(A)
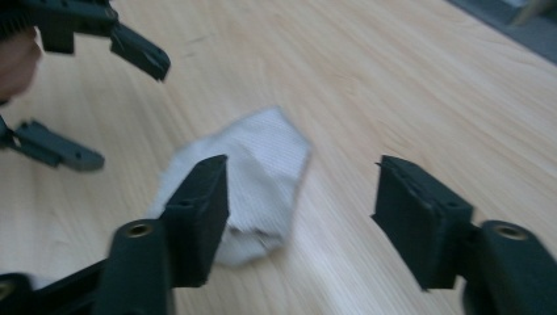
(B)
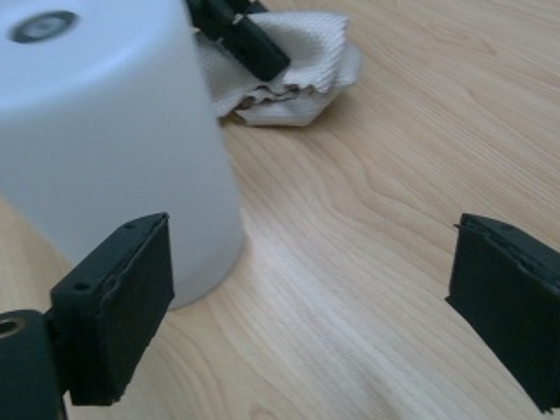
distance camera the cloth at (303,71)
22.6 centimetres

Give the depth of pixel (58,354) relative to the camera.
6.3 centimetres

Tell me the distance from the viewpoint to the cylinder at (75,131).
10.1 centimetres

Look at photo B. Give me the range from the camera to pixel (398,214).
20.3 centimetres

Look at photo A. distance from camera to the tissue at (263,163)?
22.2 centimetres

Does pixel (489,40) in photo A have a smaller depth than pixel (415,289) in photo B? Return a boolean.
false

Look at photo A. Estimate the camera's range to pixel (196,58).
31.9 centimetres

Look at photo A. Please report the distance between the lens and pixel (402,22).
33.0 centimetres

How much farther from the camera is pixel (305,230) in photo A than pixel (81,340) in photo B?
15.0 centimetres

